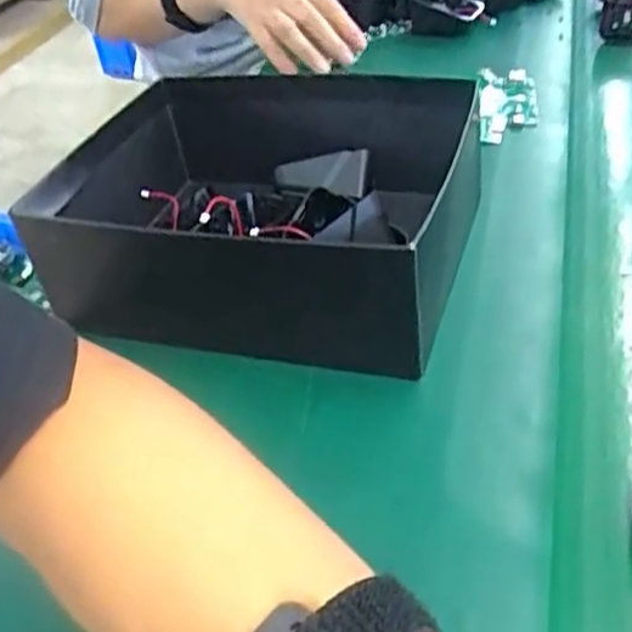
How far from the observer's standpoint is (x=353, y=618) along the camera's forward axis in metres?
0.19

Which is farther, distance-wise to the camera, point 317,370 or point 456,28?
point 456,28

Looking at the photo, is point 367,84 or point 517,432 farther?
point 367,84

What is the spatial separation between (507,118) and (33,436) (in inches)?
18.77

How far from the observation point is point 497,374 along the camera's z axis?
0.38 metres

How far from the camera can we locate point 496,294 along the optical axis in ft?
1.42

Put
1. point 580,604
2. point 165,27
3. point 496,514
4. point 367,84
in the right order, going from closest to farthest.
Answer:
point 580,604 → point 496,514 → point 367,84 → point 165,27

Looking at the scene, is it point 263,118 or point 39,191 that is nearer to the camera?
point 39,191

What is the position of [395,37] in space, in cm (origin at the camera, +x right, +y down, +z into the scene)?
(8.4, -29.4, 78.5)

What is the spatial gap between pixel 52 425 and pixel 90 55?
276.7cm

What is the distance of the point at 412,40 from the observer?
763 millimetres

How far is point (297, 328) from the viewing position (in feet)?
1.38

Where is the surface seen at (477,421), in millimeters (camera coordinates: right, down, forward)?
(80, 52, 369)

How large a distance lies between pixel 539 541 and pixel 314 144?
0.29 m

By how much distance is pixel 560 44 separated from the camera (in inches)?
27.79

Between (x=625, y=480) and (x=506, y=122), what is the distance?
0.34 meters

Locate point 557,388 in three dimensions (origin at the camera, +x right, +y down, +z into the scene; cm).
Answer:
(12.3, 3.7, 37.9)

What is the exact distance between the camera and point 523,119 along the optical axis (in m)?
0.59

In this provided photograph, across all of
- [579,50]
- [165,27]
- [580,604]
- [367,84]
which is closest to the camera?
[580,604]

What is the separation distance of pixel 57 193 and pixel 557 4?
0.59 meters

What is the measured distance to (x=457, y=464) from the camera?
35.8 centimetres

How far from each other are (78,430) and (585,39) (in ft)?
2.22

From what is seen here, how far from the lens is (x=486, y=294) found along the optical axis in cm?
43.6
